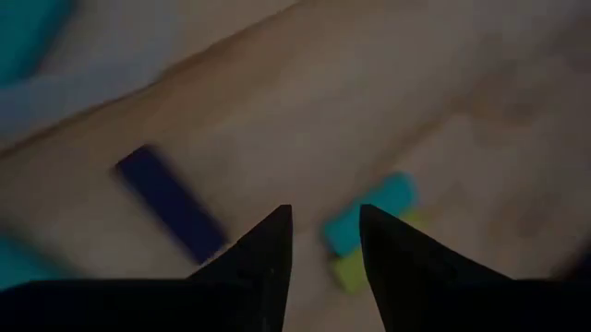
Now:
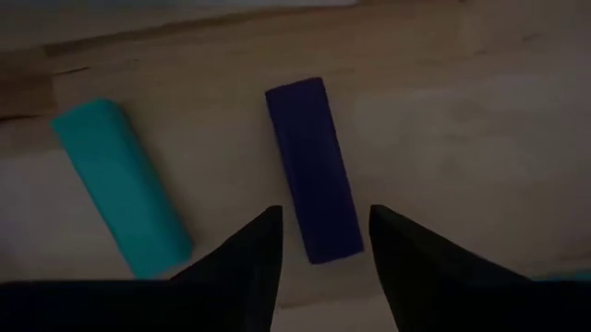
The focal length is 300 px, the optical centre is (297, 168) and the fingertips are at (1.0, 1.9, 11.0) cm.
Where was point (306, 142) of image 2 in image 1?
[156, 189]
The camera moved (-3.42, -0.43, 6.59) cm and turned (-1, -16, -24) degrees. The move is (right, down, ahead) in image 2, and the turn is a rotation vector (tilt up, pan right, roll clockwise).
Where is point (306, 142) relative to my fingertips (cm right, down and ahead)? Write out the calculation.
Same point in image 1: (156, 189)
Lens distortion: small
Corrected for the turn = (156, 189) rotated by (1, 16, 24) degrees = (251, 145)
Parallax in x = 251 − 306 = -55 px
Pixels from centre = 251 − 297 = -46 px
Depth = (focal length × move right − pixels from centre × move ahead) ÷ parallax = (300 × (-3.42) − (-46) × 6.59) ÷ (-55) = (-1026 − (-303.14)) ÷ (-55) = -722.86 ÷ (-55) = 13.1 cm
Right of the camera = (x − centre x) × depth ÷ focal length = (306 − 297) × 13.1 ÷ 300 = 0.4 cm
Down from the camera = (y − centre y) × depth ÷ focal length = (142 − 168) × 13.1 ÷ 300 = -1.1 cm
From the fingertips = (right, down, depth) − fingertips = (0.4, -1.1, 13.1) − (1.0, 1.9, 11.0) = (-0.6, -3.0, 2.1) cm
Between the fingers? no
